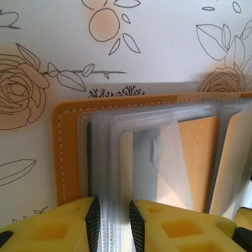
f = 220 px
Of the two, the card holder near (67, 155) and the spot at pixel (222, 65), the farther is the spot at pixel (222, 65).
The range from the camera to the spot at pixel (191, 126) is 0.10 metres.
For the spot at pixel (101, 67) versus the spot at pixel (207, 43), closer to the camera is the spot at pixel (101, 67).
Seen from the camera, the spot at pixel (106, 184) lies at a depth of 0.09 metres.
